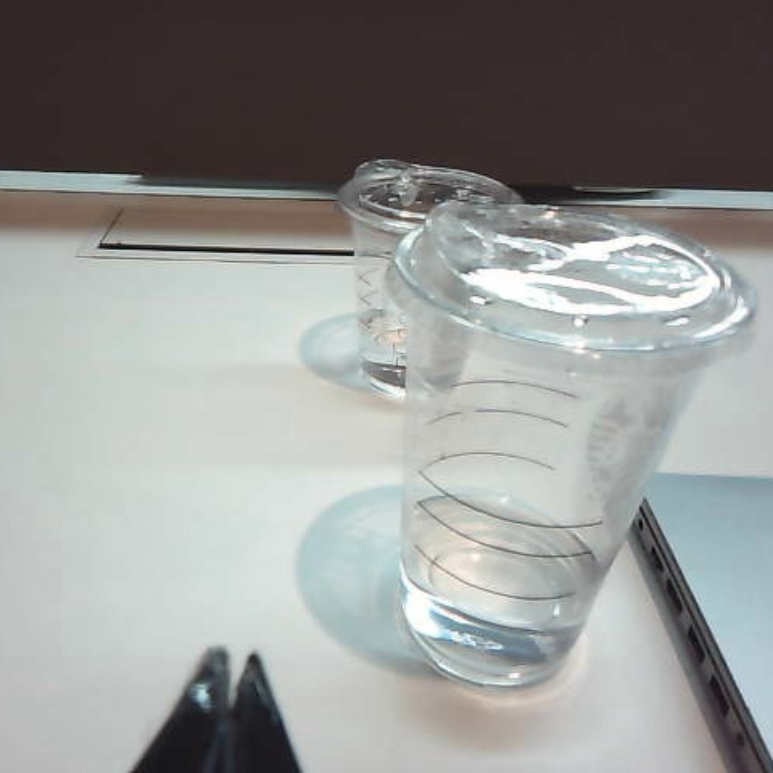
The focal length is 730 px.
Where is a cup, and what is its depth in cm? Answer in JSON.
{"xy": [567, 329], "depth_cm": 17.1}
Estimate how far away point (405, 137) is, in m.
0.646
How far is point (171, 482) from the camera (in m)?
0.347
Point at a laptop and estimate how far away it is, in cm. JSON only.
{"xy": [723, 540], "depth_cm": 29.3}
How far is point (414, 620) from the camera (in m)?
0.268
